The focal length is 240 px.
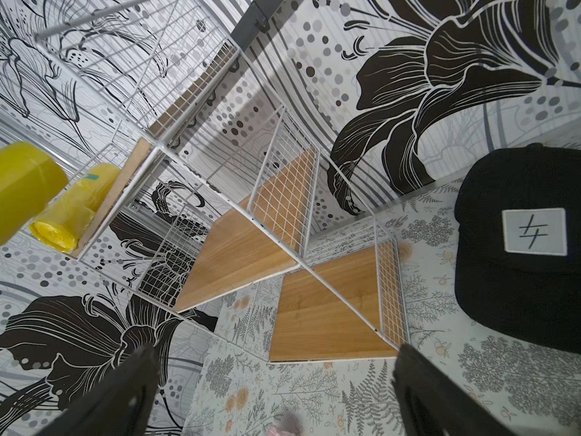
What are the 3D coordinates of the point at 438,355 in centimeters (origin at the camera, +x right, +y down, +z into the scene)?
(19.4, 17.0, 33.8)

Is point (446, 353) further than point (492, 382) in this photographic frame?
Yes

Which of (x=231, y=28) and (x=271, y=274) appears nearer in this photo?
(x=271, y=274)

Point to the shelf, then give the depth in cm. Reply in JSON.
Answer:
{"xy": [243, 241], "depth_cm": 34.7}

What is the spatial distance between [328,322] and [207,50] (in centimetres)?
50.5

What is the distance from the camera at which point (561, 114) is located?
0.405 metres

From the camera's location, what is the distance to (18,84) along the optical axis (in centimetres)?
50.1

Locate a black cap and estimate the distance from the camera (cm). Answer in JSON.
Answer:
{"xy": [534, 245], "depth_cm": 29.2}

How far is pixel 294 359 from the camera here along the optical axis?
18.70 inches

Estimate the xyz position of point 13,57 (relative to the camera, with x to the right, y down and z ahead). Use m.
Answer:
(-0.565, -0.305, 0.460)

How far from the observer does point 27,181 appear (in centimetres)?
18.7

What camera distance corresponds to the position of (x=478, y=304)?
325mm

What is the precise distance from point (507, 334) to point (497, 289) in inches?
1.96

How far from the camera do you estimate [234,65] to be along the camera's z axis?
0.424 metres

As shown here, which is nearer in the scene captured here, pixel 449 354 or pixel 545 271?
pixel 545 271

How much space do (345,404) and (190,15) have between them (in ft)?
2.032

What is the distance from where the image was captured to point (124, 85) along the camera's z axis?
47.4 cm

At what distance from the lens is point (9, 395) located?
455mm

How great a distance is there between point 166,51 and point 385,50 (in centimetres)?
37.0
